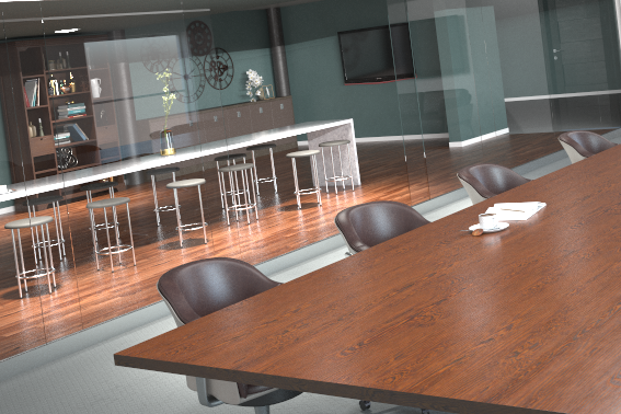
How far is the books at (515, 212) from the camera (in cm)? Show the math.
Endpoints: (486, 210), (544, 207)
Actual size ≈ 22.7 cm
Size in pixels = √((544 − 486)² + (210 − 207)²) = 58 px
Focal length ≈ 970 px
Depth = focal length × actual size / size in pixels = 970 × 22.7 / 58 = 379.6 cm
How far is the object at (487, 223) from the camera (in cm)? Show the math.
Endpoints: (470, 227), (508, 225)
Actual size ≈ 14.0 cm
Size in pixels = √((508 − 470)² + (227 − 225)²) = 38 px
Depth = focal length × actual size / size in pixels = 970 × 14.0 / 38 = 357.4 cm
